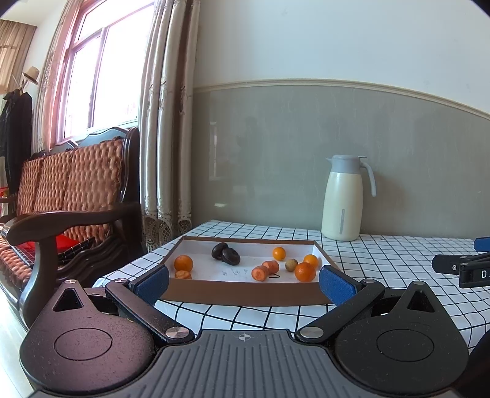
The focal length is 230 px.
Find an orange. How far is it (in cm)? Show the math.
Position in the image: (182, 263)
Endpoints: (174, 262), (193, 263)
Size in the image = sqrt((193 - 174)^2 + (263 - 262)^2) = 19 px
True size: about 4.0 cm
Distance = focal length * true size / size in the image = 230 * 4.0 / 19 = 48.4 cm
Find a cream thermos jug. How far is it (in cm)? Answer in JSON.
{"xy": [342, 206], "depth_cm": 67.1}
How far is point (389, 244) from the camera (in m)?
0.65
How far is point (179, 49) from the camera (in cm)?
75.3
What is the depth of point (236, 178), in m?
0.90
